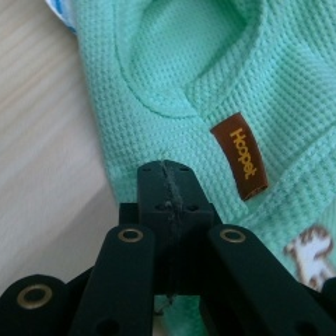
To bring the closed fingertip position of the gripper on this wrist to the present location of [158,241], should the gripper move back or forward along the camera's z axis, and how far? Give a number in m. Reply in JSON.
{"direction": "back", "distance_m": 0.037}

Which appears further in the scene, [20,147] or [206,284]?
[20,147]

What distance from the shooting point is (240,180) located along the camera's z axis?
4.06 inches

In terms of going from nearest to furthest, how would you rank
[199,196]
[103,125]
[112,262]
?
[112,262]
[199,196]
[103,125]

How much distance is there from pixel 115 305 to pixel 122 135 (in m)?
0.060

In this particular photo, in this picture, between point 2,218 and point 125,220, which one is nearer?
point 125,220

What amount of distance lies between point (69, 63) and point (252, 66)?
76mm

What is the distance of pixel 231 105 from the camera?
0.372ft

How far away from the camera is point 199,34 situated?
0.420ft

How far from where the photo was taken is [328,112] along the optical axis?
4.05 inches

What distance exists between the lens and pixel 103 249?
6.5 centimetres

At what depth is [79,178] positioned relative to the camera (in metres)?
0.114

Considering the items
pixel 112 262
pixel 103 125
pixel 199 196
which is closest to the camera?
pixel 112 262

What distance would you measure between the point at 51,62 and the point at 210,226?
0.101 metres

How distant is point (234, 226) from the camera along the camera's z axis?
7.7 centimetres

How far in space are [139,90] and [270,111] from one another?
4.8 cm

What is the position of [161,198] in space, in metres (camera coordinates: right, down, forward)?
(-0.002, 0.008, 0.081)

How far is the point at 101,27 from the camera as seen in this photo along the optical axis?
10.6 cm

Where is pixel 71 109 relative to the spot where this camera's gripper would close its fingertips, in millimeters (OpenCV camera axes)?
(-37, -32, 9)

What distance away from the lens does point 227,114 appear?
11.2 cm

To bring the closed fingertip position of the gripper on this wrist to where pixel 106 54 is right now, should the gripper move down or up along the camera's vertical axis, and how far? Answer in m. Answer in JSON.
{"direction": "up", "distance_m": 0.047}

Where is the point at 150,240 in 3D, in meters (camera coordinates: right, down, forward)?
(-0.004, 0.016, 0.069)

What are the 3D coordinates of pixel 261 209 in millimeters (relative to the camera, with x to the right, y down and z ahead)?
(29, 13, 100)

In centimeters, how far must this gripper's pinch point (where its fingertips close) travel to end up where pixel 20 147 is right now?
5.8

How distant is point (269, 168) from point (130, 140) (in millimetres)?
47

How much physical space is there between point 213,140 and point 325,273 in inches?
2.38

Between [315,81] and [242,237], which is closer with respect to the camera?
[242,237]
